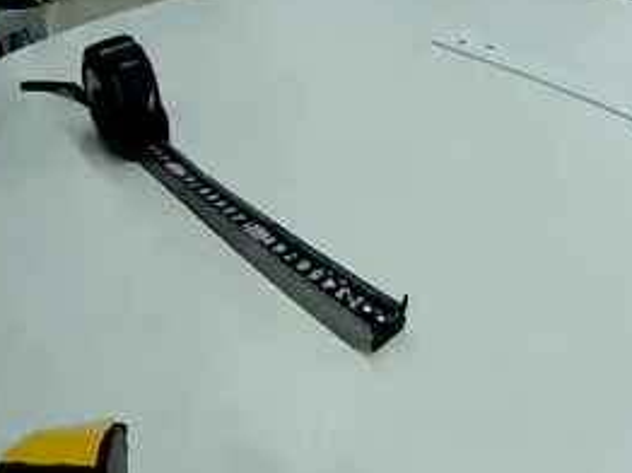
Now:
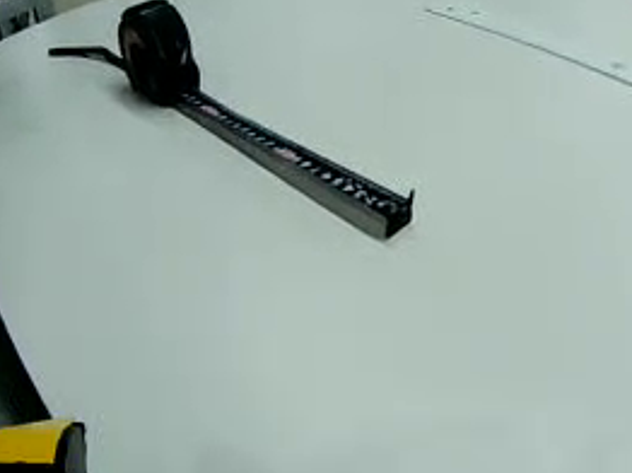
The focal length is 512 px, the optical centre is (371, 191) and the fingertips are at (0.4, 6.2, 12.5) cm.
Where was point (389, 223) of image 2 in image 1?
[376, 334]
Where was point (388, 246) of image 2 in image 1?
[374, 362]
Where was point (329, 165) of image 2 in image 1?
[307, 251]
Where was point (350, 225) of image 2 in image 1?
[331, 332]
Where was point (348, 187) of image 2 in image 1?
[328, 282]
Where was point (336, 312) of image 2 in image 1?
[307, 448]
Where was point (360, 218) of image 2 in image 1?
[342, 324]
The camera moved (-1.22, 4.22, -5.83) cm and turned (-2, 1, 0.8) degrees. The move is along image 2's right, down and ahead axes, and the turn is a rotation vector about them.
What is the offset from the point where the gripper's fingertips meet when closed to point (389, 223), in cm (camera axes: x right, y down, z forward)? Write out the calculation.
In image 1: (376, 334)
Lens distortion: small
Corrected for the turn = (376, 334) rotated by (2, -1, -0.8) degrees = (369, 315)
Shift in y = 315 - 223 = 92 px
Pixels from centre = 315 - 191 = 124 px
Depth = (focal length * move down - pixels from centre * move ahead) / shift = (512 * 4.22 - 124 * (-5.83)) / 92 = (2160.64 - (-722.92)) / 92 = 2883.56 / 92 = 31.3 cm
Right of the camera = (x - centre x) * depth / focal length = (389 - 371) * 31.3 / 512 = 1.1 cm
Down from the camera = (y - centre y) * depth / focal length = (223 - 191) * 31.3 / 512 = 2.0 cm
From the fingertips = (right, down, depth) - fingertips = (1.1, 2.0, 31.3) - (0.4, 6.2, 12.5) = (0.7, -4.2, 18.8) cm
Between the fingers? no
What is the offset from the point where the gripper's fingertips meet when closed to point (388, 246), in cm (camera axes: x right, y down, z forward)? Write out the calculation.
In image 1: (374, 362)
Lens distortion: small
Corrected for the turn = (374, 362) rotated by (2, -1, -0.8) degrees = (367, 342)
Shift in y = 342 - 246 = 96 px
Pixels from centre = 342 - 191 = 151 px
Depth = (focal length * move down - pixels from centre * move ahead) / shift = (512 * 4.22 - 151 * (-5.83)) / 96 = (2160.64 - (-880.33)) / 96 = 3040.97 / 96 = 31.7 cm
Right of the camera = (x - centre x) * depth / focal length = (388 - 371) * 31.7 / 512 = 1.1 cm
Down from the camera = (y - centre y) * depth / focal length = (246 - 191) * 31.7 / 512 = 3.4 cm
From the fingertips = (right, down, depth) - fingertips = (1.1, 3.4, 31.7) - (0.4, 6.2, 12.5) = (0.7, -2.8, 19.2) cm
Between the fingers? no
